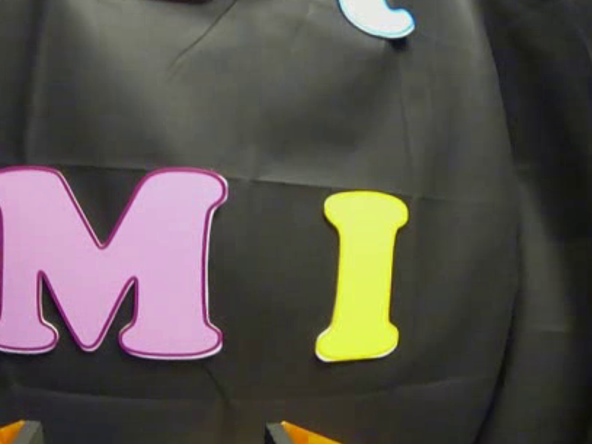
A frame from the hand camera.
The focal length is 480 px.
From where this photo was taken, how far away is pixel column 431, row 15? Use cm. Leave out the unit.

95.3

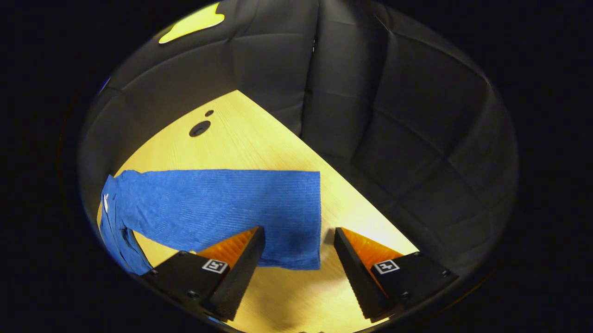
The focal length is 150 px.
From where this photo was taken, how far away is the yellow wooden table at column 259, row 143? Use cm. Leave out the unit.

22.0

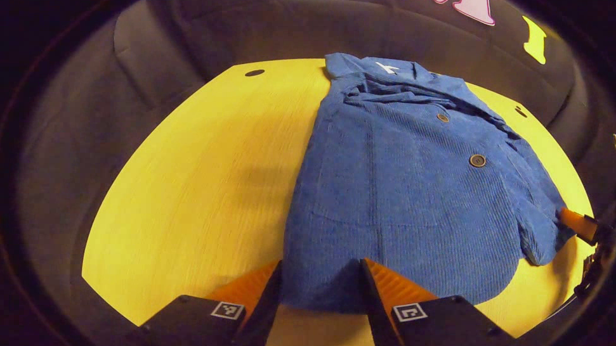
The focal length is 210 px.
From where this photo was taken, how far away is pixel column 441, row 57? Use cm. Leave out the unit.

41.1

